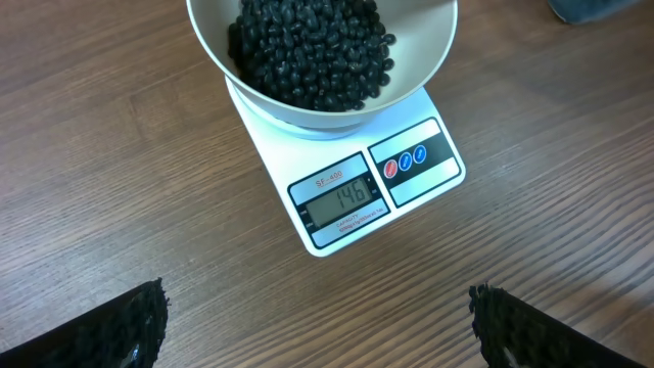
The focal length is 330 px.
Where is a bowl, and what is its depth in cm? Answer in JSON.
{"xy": [419, 19], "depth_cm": 24.6}
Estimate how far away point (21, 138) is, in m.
0.263
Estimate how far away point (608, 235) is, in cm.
30.7
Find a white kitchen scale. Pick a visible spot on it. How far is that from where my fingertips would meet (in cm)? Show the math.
Where the fingertips would meet: at (325, 302), depth: about 9.5 cm
White kitchen scale: at (355, 177), depth: about 26.8 cm
Forward = object depth - fingertip depth = 26.8 - 9.5 = 17.3 cm
Right of the fingertips: about 2.2 cm
Down from the fingertips: about -4.0 cm
Distance = sqrt(forward^2 + right^2 + down^2) = sqrt(17.3^2 + 2.2^2 + (-4.0)^2) = 17.9 cm
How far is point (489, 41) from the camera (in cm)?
33.4
